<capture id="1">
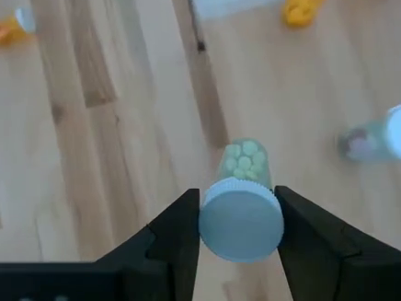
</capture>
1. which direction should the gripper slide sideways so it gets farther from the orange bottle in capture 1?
right
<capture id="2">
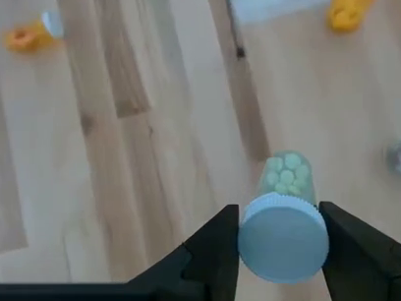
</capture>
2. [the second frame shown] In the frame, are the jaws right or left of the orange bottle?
right
